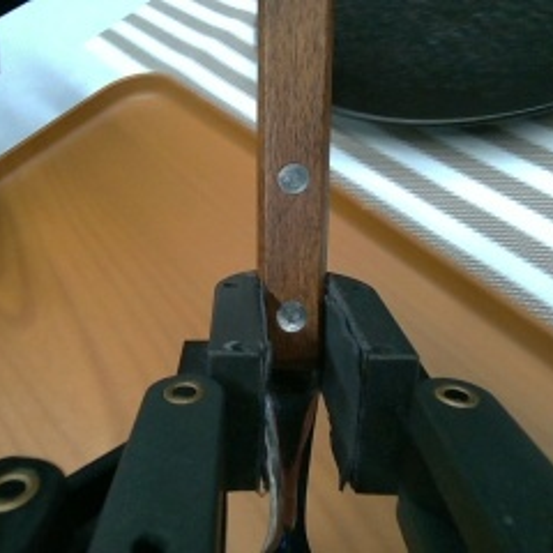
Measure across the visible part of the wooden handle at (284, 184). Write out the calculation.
Physical size ≈ 1.2 cm
Edge pixels: (261, 184), (328, 184)
Size in pixels = 328 − 261 = 67 px
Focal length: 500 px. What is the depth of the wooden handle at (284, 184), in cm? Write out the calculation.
Depth = focal length × physical size / size in pixels = 500 × 1.2 / 67 = 9.0 cm
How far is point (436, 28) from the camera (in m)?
0.272
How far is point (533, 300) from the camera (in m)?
0.184
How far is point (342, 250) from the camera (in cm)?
21.2
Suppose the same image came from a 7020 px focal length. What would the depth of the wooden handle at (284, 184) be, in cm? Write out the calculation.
Depth = focal length × physical size / size in pixels = 7020 × 1.2 / 67 = 125.7 cm
